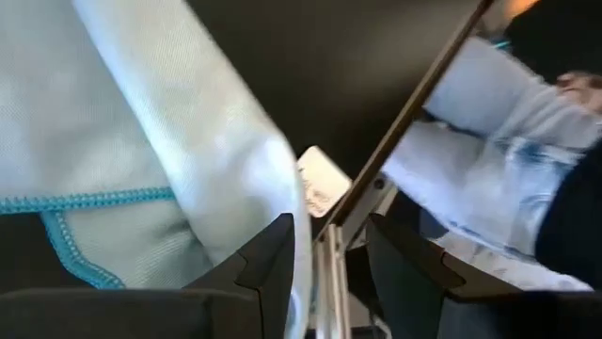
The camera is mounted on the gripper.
the white label @ (x=326, y=183) separation from fingertips = 0.115 m.
